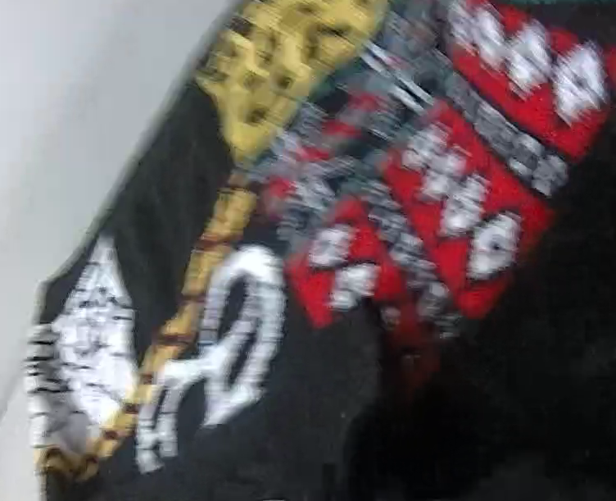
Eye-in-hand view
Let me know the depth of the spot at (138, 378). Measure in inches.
14.4 inches
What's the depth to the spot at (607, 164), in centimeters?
12.8 centimeters
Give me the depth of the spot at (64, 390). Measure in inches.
17.2 inches
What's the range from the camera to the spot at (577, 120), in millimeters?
139 millimeters
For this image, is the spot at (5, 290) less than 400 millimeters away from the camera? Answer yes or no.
no
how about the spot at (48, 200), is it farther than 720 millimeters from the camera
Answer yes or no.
no
